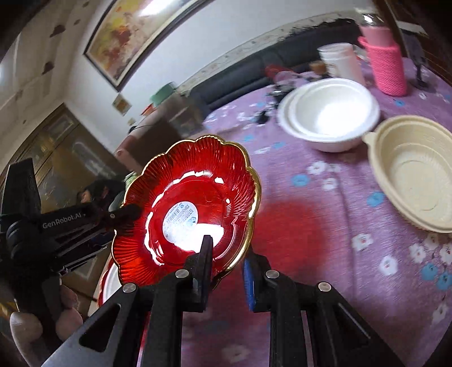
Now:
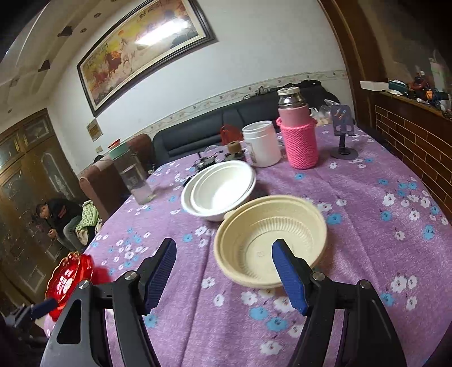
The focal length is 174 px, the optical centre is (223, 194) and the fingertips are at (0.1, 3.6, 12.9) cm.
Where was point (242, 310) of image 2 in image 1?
[415, 273]
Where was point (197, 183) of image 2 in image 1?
[295, 105]
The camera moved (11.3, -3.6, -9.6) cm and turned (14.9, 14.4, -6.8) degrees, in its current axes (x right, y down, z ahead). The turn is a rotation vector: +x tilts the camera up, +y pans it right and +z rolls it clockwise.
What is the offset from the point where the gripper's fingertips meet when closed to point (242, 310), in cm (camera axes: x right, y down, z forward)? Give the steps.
In image 1: (415, 273)
Lens distortion: too large to triangulate
Depth: about 17.5 cm
Right of the camera: about 2.3 cm
Down from the camera: about 14.0 cm
Offset = (right, down, depth) - fingertips = (2.3, 14.0, 17.5) - (0.1, 3.6, 12.9) = (2.2, 10.4, 4.6) cm
Would the fingertips close on that exact spot? no
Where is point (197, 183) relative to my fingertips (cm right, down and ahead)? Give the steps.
In image 1: (295, 105)
Lens distortion: too large to triangulate
Depth: about 37.1 cm
Right of the camera = (x - centre x) * depth / focal length = (197 - 223) * 37.1 / 174 = -5.5 cm
Down from the camera = (y - centre y) * depth / focal length = (183 - 194) * 37.1 / 174 = -2.3 cm
Offset = (right, down, depth) - fingertips = (-5.5, -2.3, 37.1) - (0.1, 3.6, 12.9) = (-5.6, -5.9, 24.2) cm
Would the fingertips close on that exact spot? no
